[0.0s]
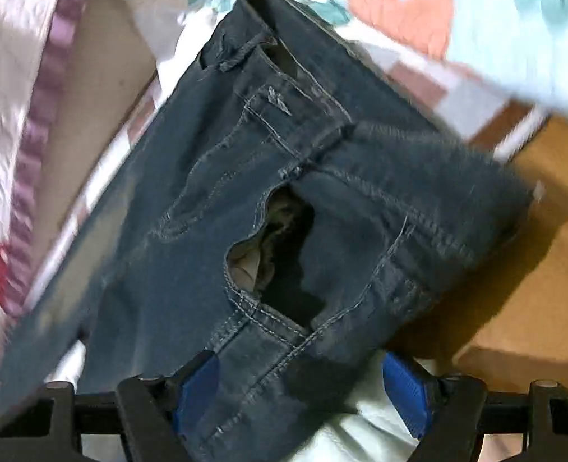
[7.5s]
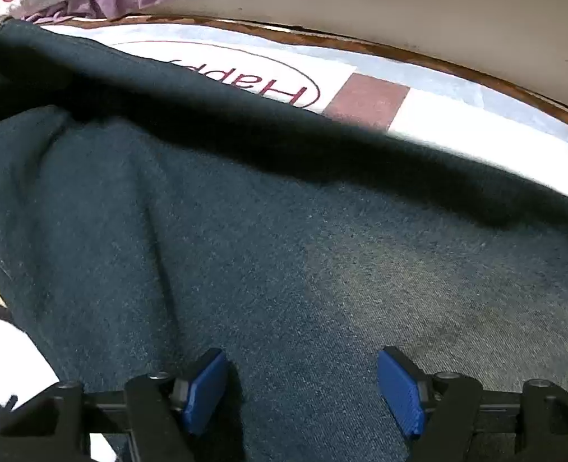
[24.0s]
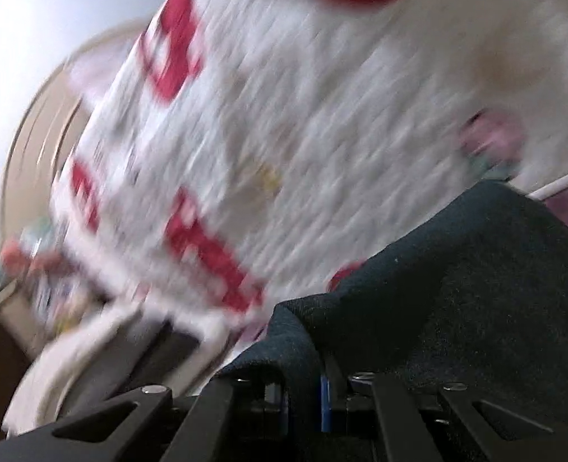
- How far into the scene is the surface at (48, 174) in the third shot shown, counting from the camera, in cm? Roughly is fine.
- 137 cm.
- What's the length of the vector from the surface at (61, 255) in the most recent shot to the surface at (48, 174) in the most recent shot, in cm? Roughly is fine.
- It comes to 50 cm.
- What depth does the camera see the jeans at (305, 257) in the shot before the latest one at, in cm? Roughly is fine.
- The jeans at (305, 257) in the shot before the latest one sits about 19 cm away.
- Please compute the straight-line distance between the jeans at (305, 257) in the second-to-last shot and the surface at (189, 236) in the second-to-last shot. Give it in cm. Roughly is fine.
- approx 6 cm
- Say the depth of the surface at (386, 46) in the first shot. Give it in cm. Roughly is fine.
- 27 cm, roughly.
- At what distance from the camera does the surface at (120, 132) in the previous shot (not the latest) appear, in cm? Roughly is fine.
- Around 25 cm.
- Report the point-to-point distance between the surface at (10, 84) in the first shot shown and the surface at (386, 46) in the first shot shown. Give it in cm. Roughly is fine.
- approx 54 cm
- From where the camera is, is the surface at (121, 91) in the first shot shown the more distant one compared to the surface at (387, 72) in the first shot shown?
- yes
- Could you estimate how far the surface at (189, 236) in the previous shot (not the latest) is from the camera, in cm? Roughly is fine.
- 20 cm or so.
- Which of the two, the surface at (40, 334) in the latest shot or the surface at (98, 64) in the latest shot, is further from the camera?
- I think the surface at (98, 64) in the latest shot.
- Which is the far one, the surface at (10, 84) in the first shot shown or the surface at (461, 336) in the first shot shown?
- The farther one is the surface at (10, 84) in the first shot shown.
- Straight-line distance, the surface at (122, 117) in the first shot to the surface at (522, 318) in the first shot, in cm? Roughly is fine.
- About 64 cm.
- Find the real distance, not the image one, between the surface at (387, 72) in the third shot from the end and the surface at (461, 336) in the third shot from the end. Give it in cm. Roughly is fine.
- 18 cm or so.
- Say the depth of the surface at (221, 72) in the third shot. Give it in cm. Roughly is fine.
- Somewhere near 50 cm.
